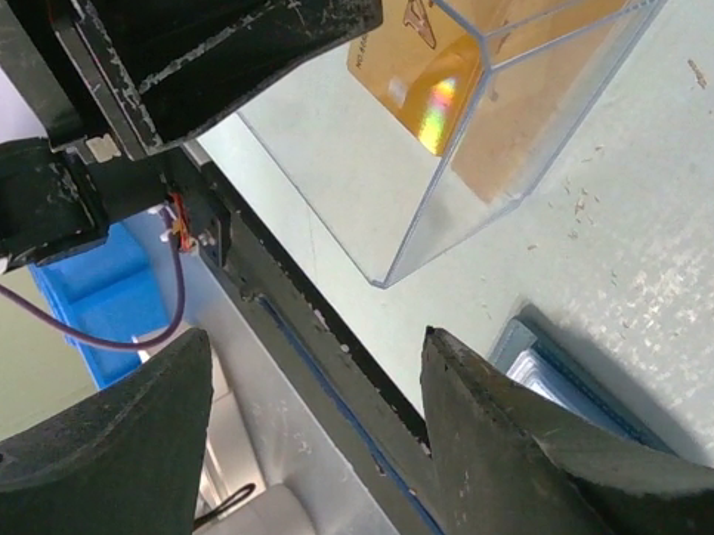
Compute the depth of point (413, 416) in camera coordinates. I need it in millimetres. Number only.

367

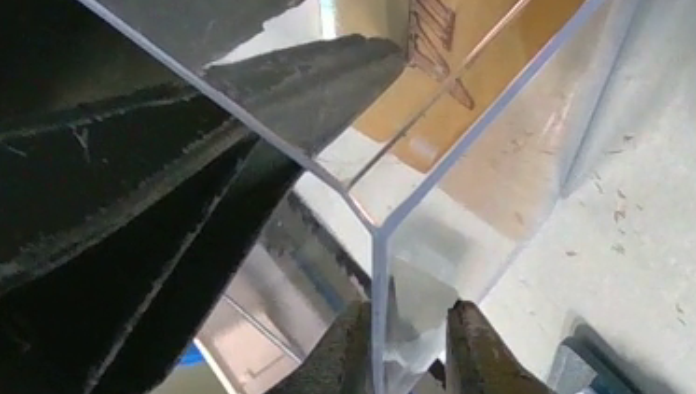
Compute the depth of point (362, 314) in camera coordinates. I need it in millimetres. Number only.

131

